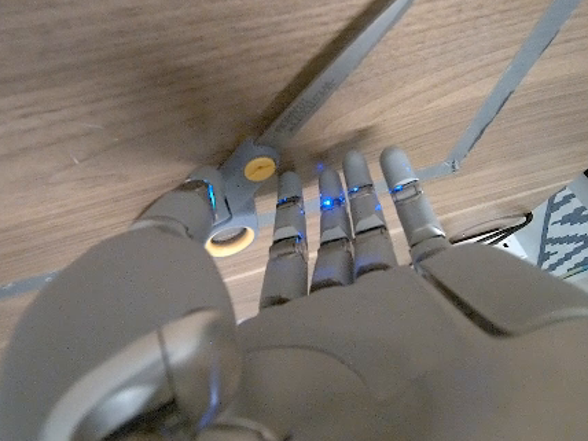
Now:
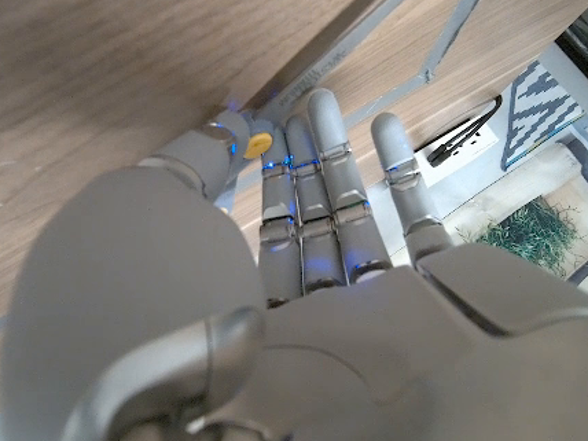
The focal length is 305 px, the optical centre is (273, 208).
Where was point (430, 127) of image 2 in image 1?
[458, 223]
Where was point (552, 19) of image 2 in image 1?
[581, 148]
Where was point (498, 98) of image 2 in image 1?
[528, 214]
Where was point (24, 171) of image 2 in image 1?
[105, 138]
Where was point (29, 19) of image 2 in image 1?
[155, 23]
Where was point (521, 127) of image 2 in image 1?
[554, 252]
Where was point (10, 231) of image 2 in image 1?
[73, 190]
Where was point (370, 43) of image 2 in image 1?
[402, 116]
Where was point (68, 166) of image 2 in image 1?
[137, 146]
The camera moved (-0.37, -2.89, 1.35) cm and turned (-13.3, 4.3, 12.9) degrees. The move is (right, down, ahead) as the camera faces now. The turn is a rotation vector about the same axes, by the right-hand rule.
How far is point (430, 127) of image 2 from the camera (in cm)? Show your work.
Match in image 1: (458, 223)
Lens distortion: small, but non-square pixels can throw off triangulation
Depth: about 38.2 cm
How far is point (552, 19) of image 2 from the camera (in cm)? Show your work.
Match in image 1: (581, 148)
Lens distortion: small, but non-square pixels can throw off triangulation
Depth: about 28.2 cm
